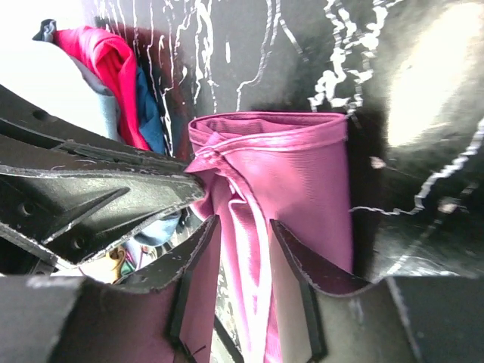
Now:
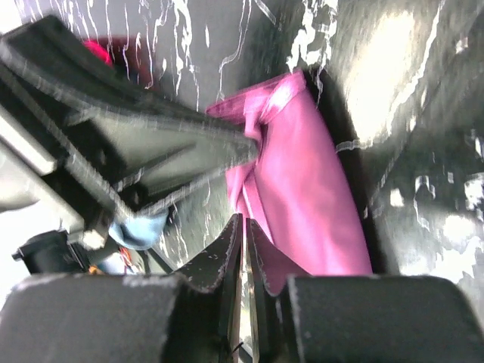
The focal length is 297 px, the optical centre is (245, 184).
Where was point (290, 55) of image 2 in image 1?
[313, 91]
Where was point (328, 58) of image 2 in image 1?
[358, 104]
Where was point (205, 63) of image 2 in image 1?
[224, 79]
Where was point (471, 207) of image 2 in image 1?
out of view
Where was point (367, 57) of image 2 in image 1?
[404, 115]
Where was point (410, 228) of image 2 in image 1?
hidden
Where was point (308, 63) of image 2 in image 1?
[334, 105]
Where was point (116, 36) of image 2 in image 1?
[141, 31]
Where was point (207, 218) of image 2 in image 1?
hidden
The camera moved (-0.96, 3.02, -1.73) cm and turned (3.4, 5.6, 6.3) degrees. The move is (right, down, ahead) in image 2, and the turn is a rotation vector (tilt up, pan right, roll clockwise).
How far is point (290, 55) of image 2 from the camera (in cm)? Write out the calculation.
Match in image 1: (313, 91)
Lens distortion: small
Without the rotation = (313, 91) rotated by (-3.4, -5.6, -6.3) degrees = (273, 106)
Parallax in y = 106 - 55 = 51 px
Pixels from centre = 106 - 184 = -78 px
Depth = (focal length · move down - pixels from centre · move ahead) / parallax = (297 · 3.02 - (-78) · (-1.73)) / 51 = (896.94 - 134.94) / 51 = 762 / 51 = 14.9 cm
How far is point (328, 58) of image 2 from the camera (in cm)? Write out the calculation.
Match in image 1: (358, 104)
Lens distortion: small
Without the rotation = (358, 104) rotated by (-3.4, -5.6, -6.3) degrees = (317, 115)
Parallax in y = 115 - 58 = 57 px
Pixels from centre = 115 - 184 = -69 px
Depth = (focal length · move down - pixels from centre · move ahead) / parallax = (297 · 3.02 - (-69) · (-1.73)) / 57 = (896.94 - 119.37) / 57 = 777.57 / 57 = 13.6 cm
